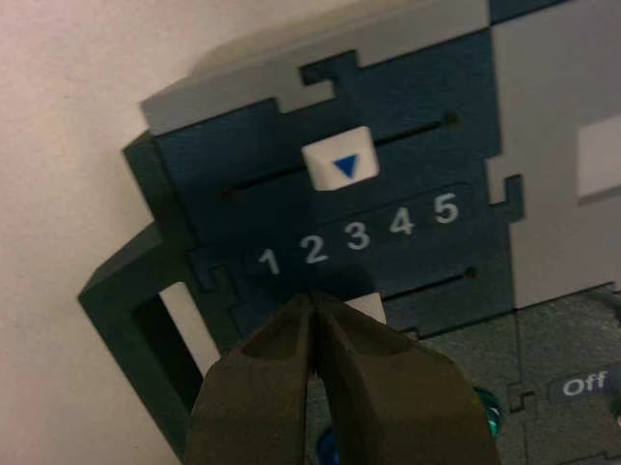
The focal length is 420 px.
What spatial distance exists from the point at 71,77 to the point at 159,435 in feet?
0.763

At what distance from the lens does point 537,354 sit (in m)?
0.170

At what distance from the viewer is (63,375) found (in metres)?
0.253

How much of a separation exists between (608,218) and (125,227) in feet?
0.696

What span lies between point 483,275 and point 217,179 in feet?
0.319

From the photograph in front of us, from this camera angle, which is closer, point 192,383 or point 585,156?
point 585,156

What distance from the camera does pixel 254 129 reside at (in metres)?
0.120

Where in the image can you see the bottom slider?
(366, 308)

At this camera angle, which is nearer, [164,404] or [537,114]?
[537,114]

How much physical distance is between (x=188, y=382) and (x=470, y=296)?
115 millimetres

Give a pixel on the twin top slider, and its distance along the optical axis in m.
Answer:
(341, 160), 0.112 m

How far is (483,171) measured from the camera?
0.135 metres

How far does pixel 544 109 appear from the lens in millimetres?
130

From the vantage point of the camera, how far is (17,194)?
20.5 cm

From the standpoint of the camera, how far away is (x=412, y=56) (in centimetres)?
11.8

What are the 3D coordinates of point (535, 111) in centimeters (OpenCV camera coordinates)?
(6.7, -3.6, 12.9)

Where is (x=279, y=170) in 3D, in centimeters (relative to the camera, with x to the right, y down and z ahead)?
(-0.9, -1.9, 12.6)

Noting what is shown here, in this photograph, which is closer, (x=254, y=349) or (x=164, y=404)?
(x=254, y=349)

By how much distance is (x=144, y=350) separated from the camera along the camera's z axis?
14.8 cm
